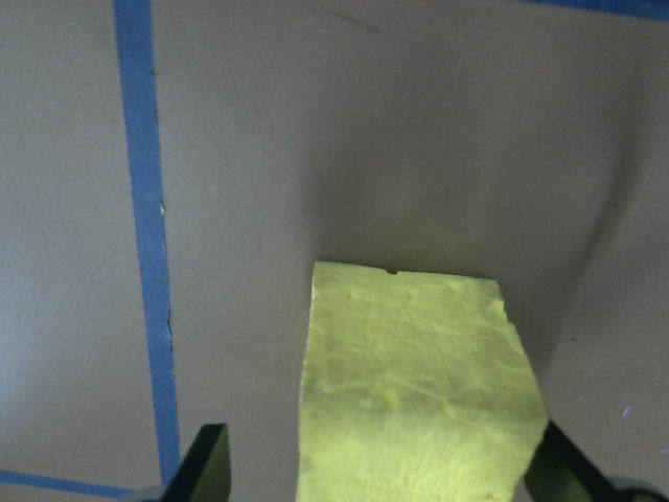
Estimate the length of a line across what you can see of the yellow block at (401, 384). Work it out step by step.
Actual size ≈ 6.0 cm
Edges: (303, 381), (539, 389)
Size in pixels = √((539 - 303)² + (389 - 381)²) = 236 px
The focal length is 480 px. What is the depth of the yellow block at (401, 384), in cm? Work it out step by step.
Distance from the camera = focal length · actual size / size in pixels = 480 · 6.0 / 236 = 12.2 cm
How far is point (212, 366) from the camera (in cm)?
19.3
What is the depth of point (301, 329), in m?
0.180
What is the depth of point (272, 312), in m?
0.177
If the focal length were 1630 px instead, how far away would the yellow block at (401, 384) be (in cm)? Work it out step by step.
Distance from the camera = focal length · actual size / size in pixels = 1630 · 6.0 / 236 = 41.4 cm
